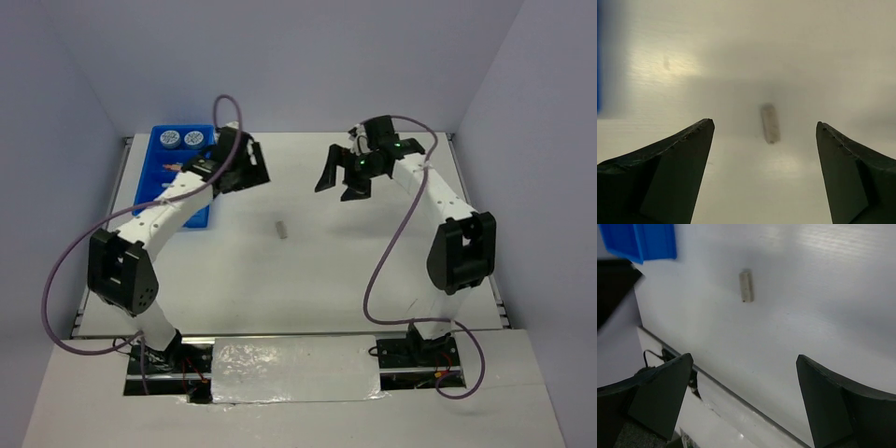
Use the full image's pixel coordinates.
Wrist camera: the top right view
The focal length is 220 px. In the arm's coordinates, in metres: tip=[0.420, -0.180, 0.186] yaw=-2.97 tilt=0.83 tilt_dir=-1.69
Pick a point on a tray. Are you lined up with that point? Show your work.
Tray: at (598, 50)
Where the gripper would land if it went straight down: (732, 101)
Error right in the image ≈ -0.161 m
Error up in the image ≈ 0.064 m
Image right, in the arm's axes = (cos(yaw), sin(yaw)) = (cos(-2.97), sin(-2.97)) = (-0.985, -0.171)
Image up, in the arm's axes = (-sin(yaw), cos(yaw)) = (0.171, -0.985)
Move = error right × image right + error up × image up = -0.161 × (-0.985, -0.171) + 0.064 × (0.171, -0.985) = (0.170, -0.036) m
New position = tip + move = (0.420, -0.180) + (0.170, -0.036) = (0.590, -0.216) m
Distance to move = √(0.170² + (-0.036)²) = 0.174 m
Lined up (within 0.02 m)? 0.174 ≥ 0.02, so no
